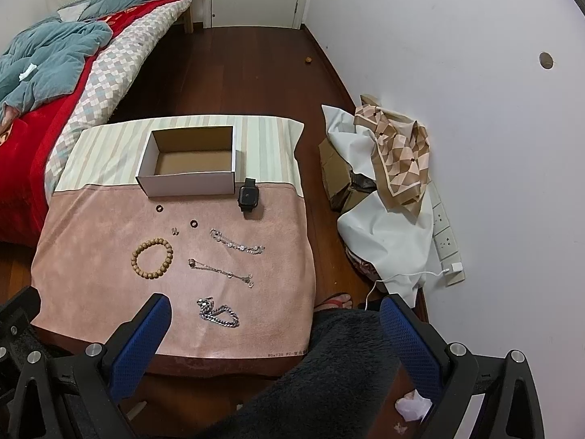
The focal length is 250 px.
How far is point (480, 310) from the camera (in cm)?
52.1
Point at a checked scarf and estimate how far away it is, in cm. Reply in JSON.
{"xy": [394, 160], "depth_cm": 78.5}
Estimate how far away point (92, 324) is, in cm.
32.7
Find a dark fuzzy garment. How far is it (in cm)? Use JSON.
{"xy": [318, 385], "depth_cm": 27.2}
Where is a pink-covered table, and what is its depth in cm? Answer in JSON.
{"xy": [88, 256], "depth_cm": 37.8}
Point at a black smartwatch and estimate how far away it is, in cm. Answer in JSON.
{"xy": [249, 196], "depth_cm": 42.5}
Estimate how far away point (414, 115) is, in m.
0.776
